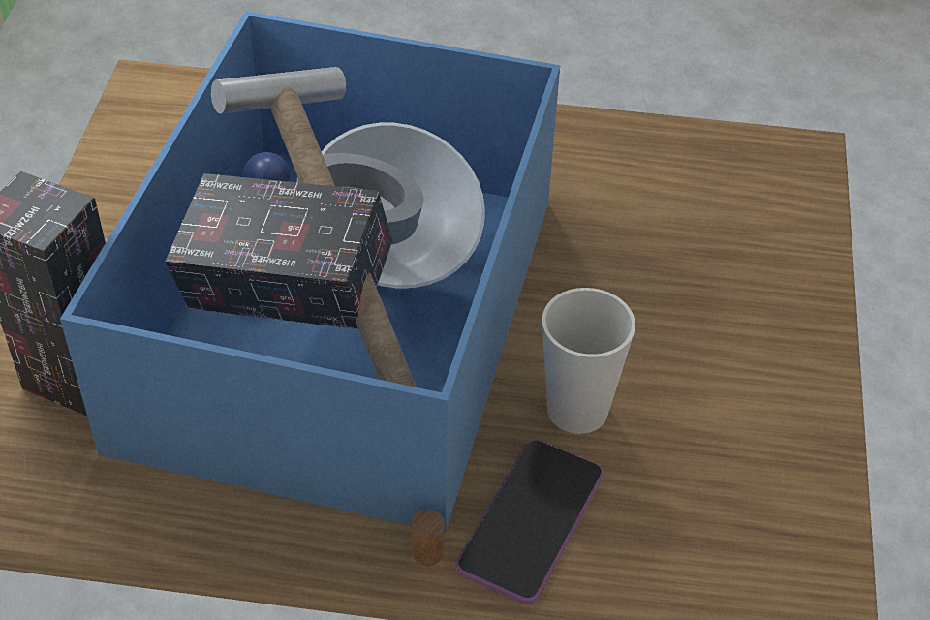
The picture puts the phone at pixel (530, 521) at a depth of 1151 millimetres.
By my estimate, the hammer at pixel (315, 171) is 1138 millimetres from the camera.
The hammer at pixel (315, 171) lies at a distance from the box at pixel (44, 279) of about 225 millimetres.
The spot at pixel (557, 577) is at a depth of 1126 millimetres.
Relative to the camera, the cylinder at pixel (427, 537) sits at a depth of 1102 millimetres.
From the viewpoint of this photo, the box at pixel (44, 279) is 1102 millimetres away.
Measured from the camera, the spot at pixel (359, 359) is 1269 millimetres away.
